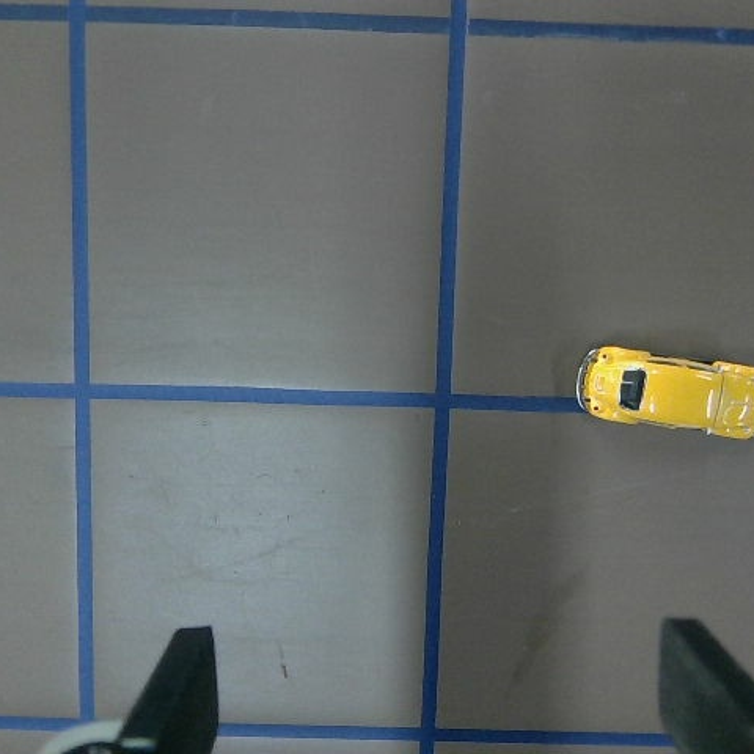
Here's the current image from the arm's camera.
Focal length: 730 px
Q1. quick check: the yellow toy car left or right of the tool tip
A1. right

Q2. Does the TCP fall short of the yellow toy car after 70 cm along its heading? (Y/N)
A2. N

